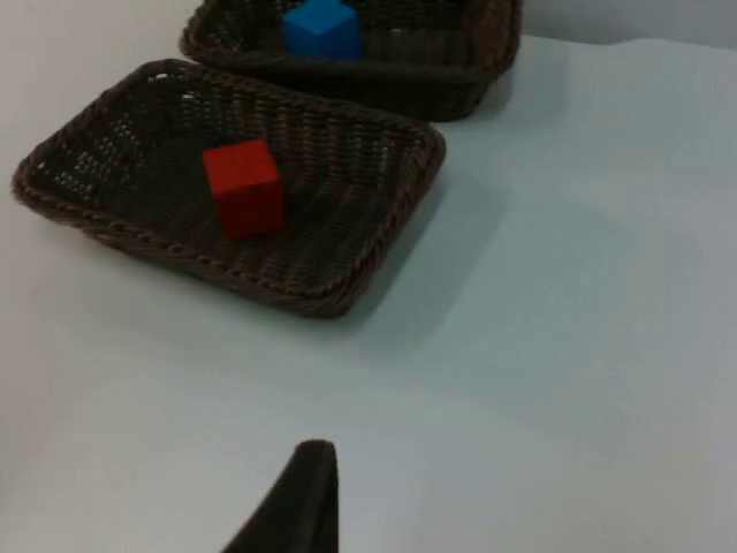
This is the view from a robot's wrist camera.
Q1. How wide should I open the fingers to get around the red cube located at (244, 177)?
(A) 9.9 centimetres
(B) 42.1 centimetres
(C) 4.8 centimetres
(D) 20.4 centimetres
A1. C

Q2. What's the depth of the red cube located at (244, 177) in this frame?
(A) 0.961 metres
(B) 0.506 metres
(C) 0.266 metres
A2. B

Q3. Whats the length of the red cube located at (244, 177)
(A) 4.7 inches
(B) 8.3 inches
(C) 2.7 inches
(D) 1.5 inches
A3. C

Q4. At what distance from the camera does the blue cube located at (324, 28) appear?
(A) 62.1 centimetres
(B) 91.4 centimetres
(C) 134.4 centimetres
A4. A

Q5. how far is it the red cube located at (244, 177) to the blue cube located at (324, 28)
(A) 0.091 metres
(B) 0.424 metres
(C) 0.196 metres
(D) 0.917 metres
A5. C

